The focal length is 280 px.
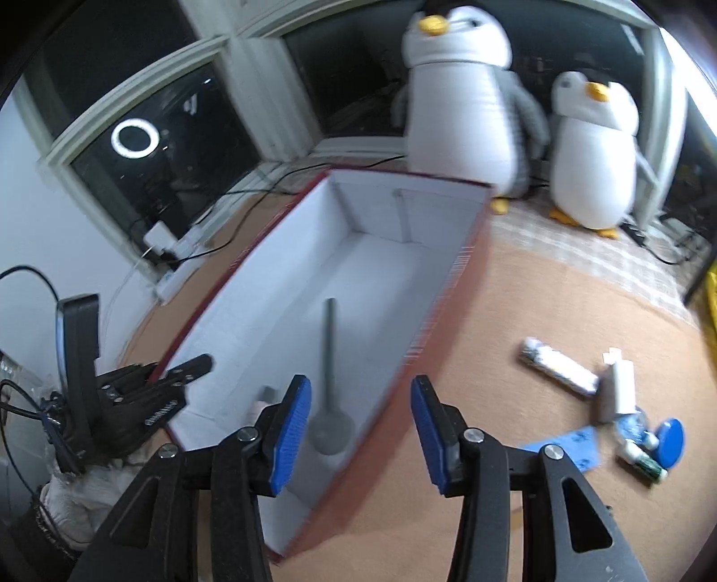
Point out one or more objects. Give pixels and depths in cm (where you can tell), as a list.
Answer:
- blue card (569, 448)
- grey spoon (330, 358): 27.1 cm
- white tube (560, 365): 19.2 cm
- small white carton (621, 390)
- blue disc (670, 441)
- small bottle (641, 459)

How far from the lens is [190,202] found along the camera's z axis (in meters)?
0.48

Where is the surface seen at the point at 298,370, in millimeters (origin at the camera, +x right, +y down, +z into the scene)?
(-63, 61, 275)

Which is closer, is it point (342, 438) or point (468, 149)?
point (342, 438)

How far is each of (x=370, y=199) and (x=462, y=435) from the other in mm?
278

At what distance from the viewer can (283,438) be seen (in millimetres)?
78

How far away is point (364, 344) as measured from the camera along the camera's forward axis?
0.27 meters

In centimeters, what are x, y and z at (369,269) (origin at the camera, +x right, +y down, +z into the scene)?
(1.2, -4.8, 32.1)

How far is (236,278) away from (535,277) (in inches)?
12.05

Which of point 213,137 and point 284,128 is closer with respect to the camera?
point 213,137

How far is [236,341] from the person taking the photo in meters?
0.26

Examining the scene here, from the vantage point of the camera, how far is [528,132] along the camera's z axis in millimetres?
243

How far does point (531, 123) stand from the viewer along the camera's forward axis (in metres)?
0.23

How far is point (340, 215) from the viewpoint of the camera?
0.34 meters

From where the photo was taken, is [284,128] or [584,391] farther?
[284,128]

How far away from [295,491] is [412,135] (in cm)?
43.9

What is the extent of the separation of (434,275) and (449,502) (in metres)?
0.23

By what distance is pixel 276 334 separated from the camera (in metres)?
0.30
